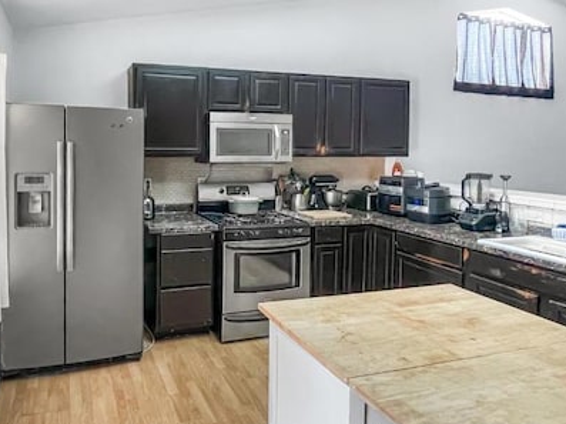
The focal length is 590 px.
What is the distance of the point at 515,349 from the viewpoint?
1689mm

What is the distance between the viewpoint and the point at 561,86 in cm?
634

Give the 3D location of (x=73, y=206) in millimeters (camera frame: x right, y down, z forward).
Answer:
(-1298, -33, 3608)

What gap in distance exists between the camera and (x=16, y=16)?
405 cm

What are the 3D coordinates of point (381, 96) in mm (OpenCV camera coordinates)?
(847, -989, 5255)

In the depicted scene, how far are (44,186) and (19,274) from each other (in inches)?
22.1

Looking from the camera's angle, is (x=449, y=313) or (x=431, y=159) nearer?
(x=449, y=313)

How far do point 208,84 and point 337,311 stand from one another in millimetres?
2998

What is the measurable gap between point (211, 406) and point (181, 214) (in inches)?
77.1

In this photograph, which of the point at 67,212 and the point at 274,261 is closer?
the point at 67,212

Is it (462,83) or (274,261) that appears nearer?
(274,261)

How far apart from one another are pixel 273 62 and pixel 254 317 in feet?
7.34

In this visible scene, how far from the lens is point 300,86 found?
4918mm

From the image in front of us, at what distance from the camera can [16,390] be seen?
133 inches

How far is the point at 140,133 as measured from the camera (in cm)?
382

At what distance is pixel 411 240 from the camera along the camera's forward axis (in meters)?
4.25

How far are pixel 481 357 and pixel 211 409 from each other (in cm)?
195

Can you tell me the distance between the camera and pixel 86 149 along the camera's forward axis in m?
3.64

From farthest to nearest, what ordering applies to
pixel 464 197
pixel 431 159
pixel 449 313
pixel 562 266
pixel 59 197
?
pixel 431 159, pixel 464 197, pixel 59 197, pixel 562 266, pixel 449 313

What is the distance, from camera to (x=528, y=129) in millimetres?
6226

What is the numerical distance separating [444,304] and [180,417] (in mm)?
1631

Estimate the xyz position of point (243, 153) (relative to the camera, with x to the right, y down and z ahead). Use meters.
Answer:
(-0.32, -0.45, 4.65)

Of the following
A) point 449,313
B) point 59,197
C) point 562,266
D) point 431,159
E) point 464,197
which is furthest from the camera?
point 431,159
